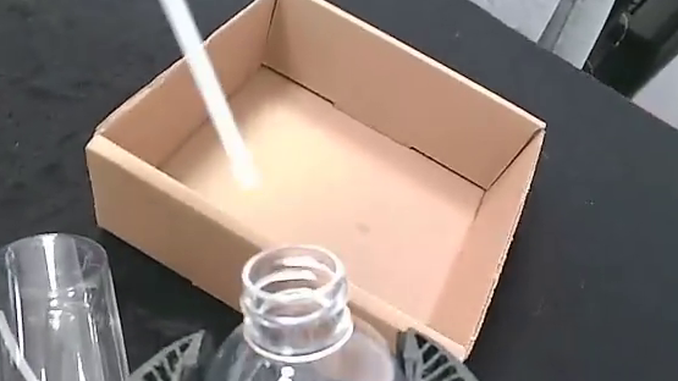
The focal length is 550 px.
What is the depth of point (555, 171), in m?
0.337
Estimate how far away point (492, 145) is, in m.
0.295
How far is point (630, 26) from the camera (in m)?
1.295
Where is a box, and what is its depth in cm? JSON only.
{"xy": [353, 177], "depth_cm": 29.7}
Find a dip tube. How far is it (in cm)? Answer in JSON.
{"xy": [202, 76], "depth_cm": 26.2}
